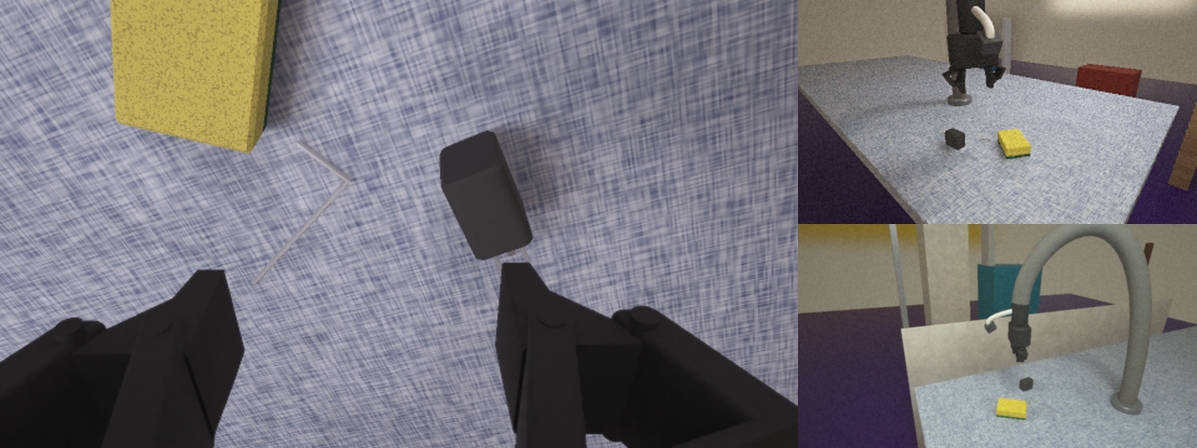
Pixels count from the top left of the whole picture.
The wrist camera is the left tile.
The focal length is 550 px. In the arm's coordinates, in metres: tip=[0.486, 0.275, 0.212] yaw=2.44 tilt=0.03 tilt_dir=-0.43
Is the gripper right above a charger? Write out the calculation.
Charger: pixel (483, 196)
Spot straight below the gripper: (396, 82)
Gap right in the picture ≈ 0.036 m
Gap up in the picture ≈ -0.035 m
Picture right, in the arm's axes = (cos(yaw), sin(yaw)) = (cos(2.44), sin(2.44)) = (-0.764, 0.645)
Picture up, in the arm's axes = (-sin(yaw), cos(yaw)) = (-0.645, -0.764)
Move = gap right · picture right + gap up · picture up = 0.036 · (-0.764, 0.645) + (-0.035) · (-0.645, -0.764) = (-0.005, 0.050) m
New position = tip + move = (0.486, 0.275) + (-0.005, 0.050) = (0.481, 0.325) m
Length of the move = √((-0.005)² + 0.050²) = 0.050 m
Lined up (within 0.02 m)? 0.050 ≥ 0.02, so no
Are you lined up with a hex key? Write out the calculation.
Hex key: pixel (315, 216)
Spot straight below the gripper: (396, 82)
Gap right in the picture ≈ -0.042 m
Gap up in the picture ≈ -0.065 m
Picture right, in the arm's axes = (cos(yaw), sin(yaw)) = (cos(2.44), sin(2.44)) = (-0.764, 0.645)
Picture up, in the arm's axes = (-sin(yaw), cos(yaw)) = (-0.645, -0.764)
Move = gap right · picture right + gap up · picture up = -0.042 · (-0.764, 0.645) + (-0.065) · (-0.645, -0.764) = (0.074, 0.023) m
New position = tip + move = (0.486, 0.275) + (0.074, 0.023) = (0.560, 0.298) m
Length of the move = √(0.074² + 0.023²) = 0.077 m
Lined up (within 0.02 m)? 0.077 ≥ 0.02, so no
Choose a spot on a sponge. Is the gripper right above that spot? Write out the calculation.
Sponge: pixel (195, 67)
Spot straight below the gripper: (396, 82)
Gap right in the picture ≈ -0.074 m
Gap up in the picture ≈ 0.016 m
Picture right, in the arm's axes = (cos(yaw), sin(yaw)) = (cos(2.44), sin(2.44)) = (-0.764, 0.645)
Picture up, in the arm's axes = (-sin(yaw), cos(yaw)) = (-0.645, -0.764)
Move = gap right · picture right + gap up · picture up = -0.074 · (-0.764, 0.645) + 0.016 · (-0.645, -0.764) = (0.046, -0.060) m
New position = tip + move = (0.486, 0.275) + (0.046, -0.060) = (0.532, 0.215) m
Length of the move = √(0.046² + (-0.060)²) = 0.076 m
Lined up (within 0.02 m)? 0.076 ≥ 0.02, so no
